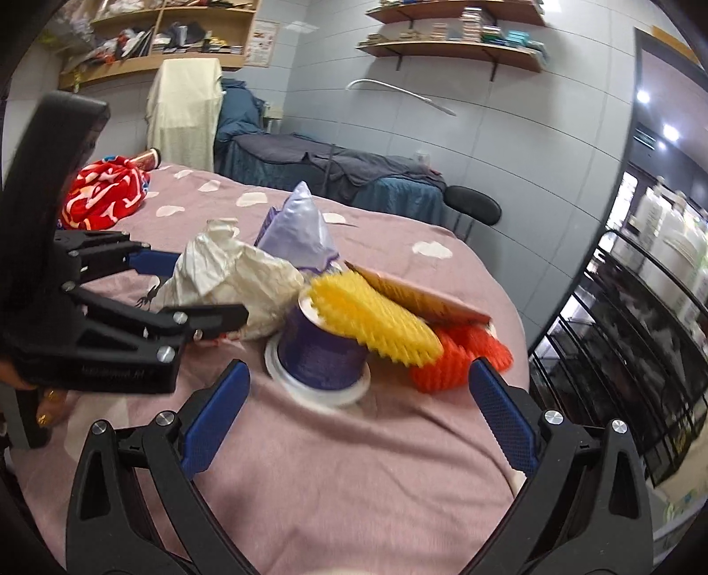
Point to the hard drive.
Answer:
Not in this picture.
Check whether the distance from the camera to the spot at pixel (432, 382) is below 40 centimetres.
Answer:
Yes.
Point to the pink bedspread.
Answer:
(310, 478)
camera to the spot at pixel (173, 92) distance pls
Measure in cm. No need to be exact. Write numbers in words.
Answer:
One hundred one centimetres.
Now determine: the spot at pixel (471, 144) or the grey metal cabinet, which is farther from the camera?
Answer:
No grey metal cabinet visible.
